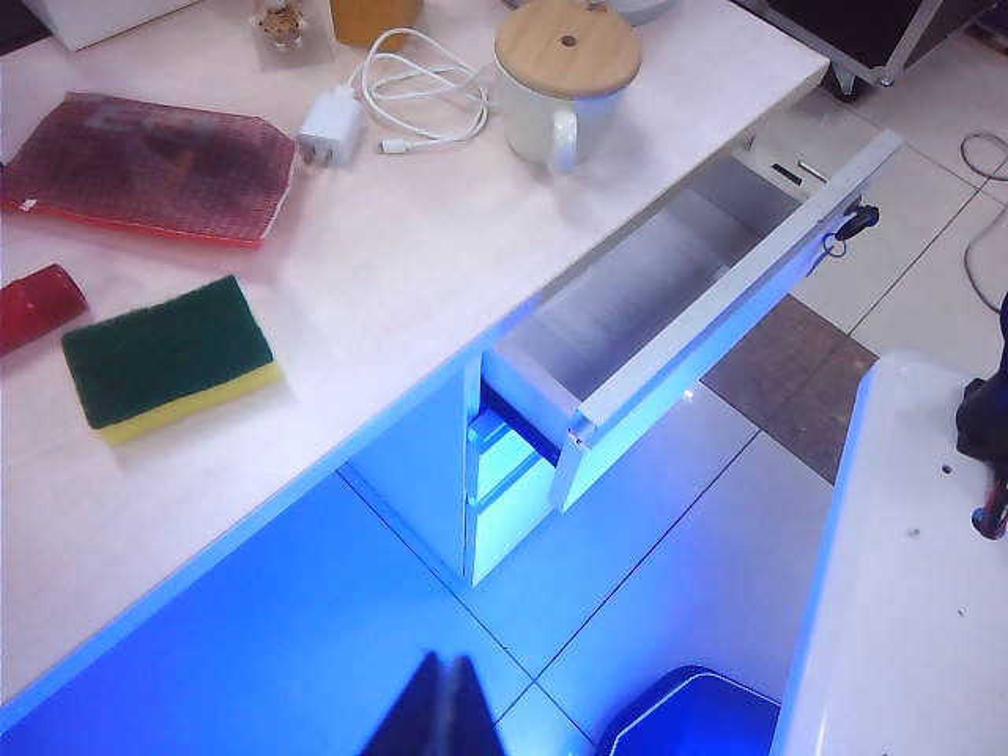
<question>Does the cleaning sponge have a width larger than 3.4 cm? Answer yes or no.</question>
<answer>yes</answer>
<question>farther from camera: the cleaning sponge or the wooden lid?</question>
<answer>the wooden lid</answer>
